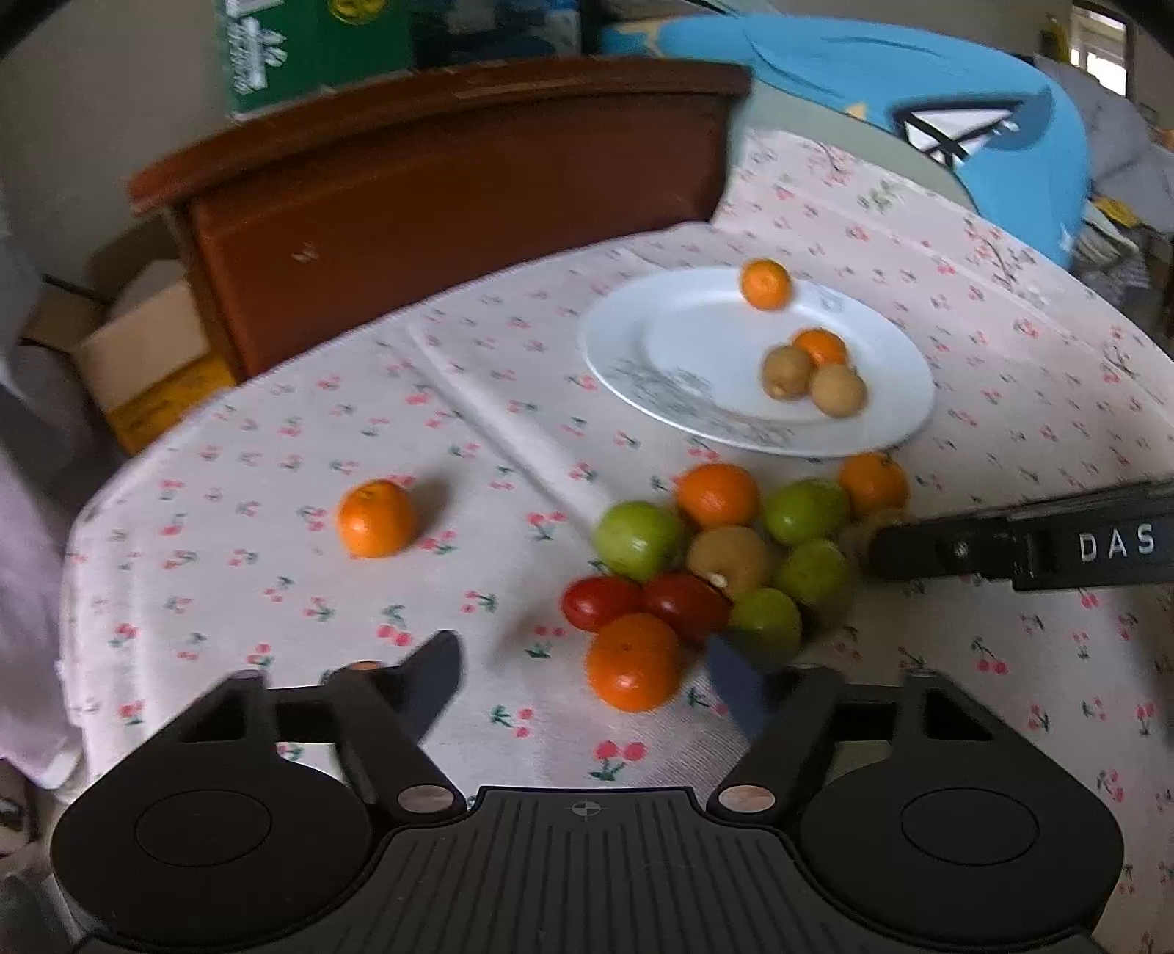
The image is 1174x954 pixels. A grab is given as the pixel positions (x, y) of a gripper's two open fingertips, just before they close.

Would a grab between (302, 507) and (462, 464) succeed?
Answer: No

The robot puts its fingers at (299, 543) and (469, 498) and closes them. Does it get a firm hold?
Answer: Yes

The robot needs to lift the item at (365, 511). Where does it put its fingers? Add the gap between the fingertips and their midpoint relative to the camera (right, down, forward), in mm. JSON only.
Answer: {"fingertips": [[317, 566], [447, 499]], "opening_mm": 61, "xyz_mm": [-84, 10, 211]}

